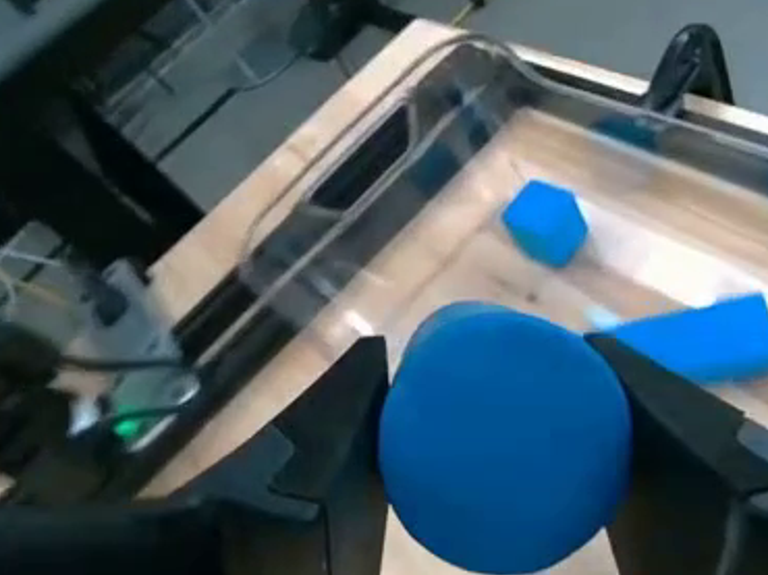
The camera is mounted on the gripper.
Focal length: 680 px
What's the small blue cube at (544, 216)'s width in millimetres? No need to be exact. 43
Which has the lower depth value, the small blue cube at (544, 216) or the blue block at (715, 343)? blue block
